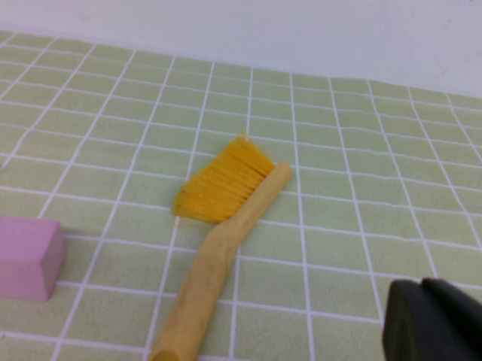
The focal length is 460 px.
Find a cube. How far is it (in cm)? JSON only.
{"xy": [26, 256], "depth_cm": 26.3}
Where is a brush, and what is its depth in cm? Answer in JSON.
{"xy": [223, 218], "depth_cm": 35.3}
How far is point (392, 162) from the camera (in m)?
0.45
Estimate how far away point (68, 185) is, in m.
0.36
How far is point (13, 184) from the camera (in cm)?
35.5
